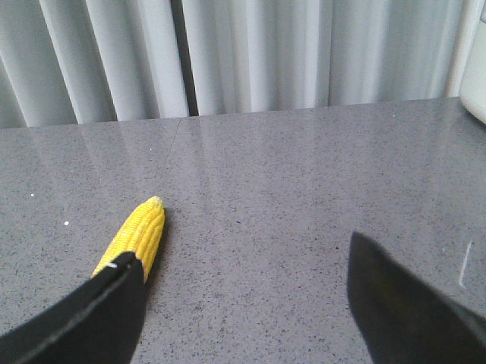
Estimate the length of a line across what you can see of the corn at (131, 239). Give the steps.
Physical size ≈ 4.6 cm
Edges: (118, 232), (155, 254)
Size in the image = √((155 - 118)² + (254 - 232)²) = 43 px
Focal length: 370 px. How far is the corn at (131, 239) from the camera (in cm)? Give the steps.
Depth = focal length × physical size / size in the image = 370 × 4.6 / 43 = 39.6 cm
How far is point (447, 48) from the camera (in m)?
0.724
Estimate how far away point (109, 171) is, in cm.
61.8
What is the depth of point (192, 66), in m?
0.749
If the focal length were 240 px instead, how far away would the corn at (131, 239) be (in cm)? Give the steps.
Depth = focal length × physical size / size in the image = 240 × 4.6 / 43 = 25.7 cm
